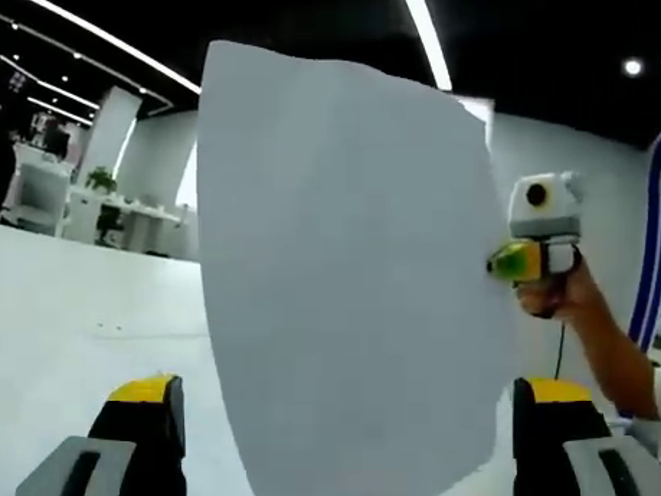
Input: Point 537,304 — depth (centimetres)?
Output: 25.8 cm
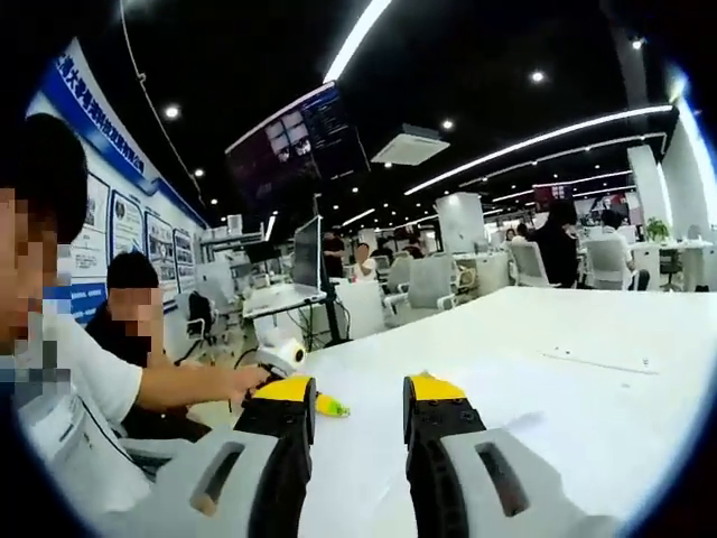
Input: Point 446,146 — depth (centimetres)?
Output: 300.6 cm
